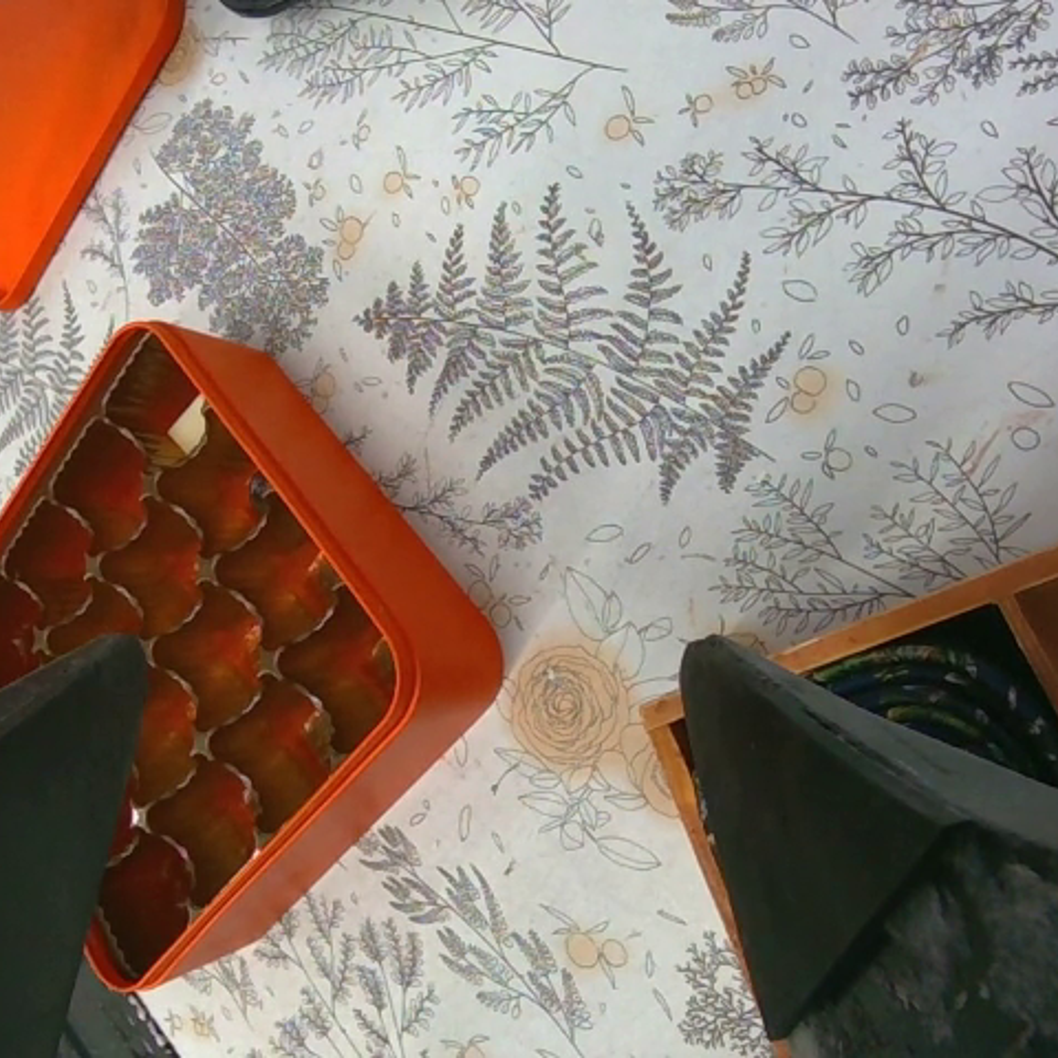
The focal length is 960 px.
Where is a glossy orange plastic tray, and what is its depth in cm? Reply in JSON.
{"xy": [203, 534], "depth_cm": 35.0}
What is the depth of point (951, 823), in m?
0.076
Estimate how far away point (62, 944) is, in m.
0.117
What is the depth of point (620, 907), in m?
0.301
